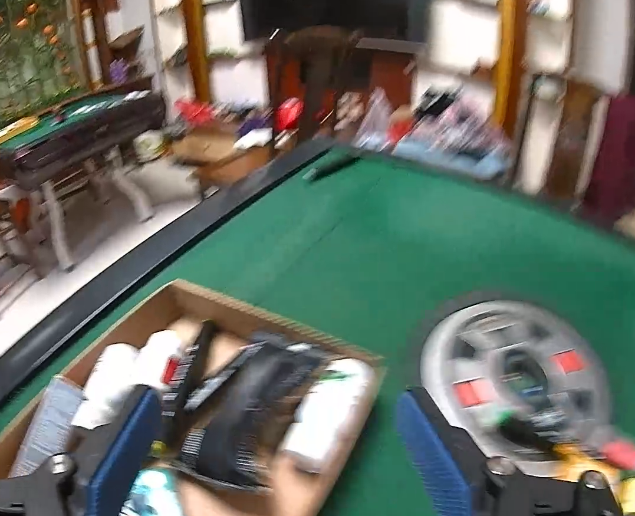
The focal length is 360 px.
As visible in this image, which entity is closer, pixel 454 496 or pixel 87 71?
pixel 454 496

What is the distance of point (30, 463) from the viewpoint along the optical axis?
6.12 inches

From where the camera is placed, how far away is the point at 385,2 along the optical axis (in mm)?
1668

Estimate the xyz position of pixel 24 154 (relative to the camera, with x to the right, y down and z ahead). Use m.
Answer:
(-1.131, -0.449, 1.044)

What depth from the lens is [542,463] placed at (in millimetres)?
203

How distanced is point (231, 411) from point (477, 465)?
0.547 feet

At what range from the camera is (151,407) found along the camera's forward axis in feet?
0.296

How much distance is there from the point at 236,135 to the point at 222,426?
2275mm

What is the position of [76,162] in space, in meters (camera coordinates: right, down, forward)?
(-1.034, -0.449, 1.295)

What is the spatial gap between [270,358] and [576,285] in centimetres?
39.6

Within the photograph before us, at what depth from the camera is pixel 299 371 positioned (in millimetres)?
236

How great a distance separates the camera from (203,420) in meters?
0.231

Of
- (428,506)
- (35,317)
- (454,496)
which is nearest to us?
(454,496)

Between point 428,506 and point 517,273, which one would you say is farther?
point 517,273

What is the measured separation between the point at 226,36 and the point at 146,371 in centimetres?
277.9

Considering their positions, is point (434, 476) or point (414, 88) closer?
point (434, 476)

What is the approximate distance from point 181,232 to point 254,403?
301 mm

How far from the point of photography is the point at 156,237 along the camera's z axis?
0.436m

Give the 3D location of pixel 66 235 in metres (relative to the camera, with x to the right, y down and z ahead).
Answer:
(-1.538, -0.176, 1.860)

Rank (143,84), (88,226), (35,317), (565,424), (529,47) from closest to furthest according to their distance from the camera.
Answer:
(565,424), (35,317), (529,47), (88,226), (143,84)

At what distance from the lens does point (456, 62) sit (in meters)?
1.809

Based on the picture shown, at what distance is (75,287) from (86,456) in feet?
5.893

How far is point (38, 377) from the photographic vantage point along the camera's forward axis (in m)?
0.251
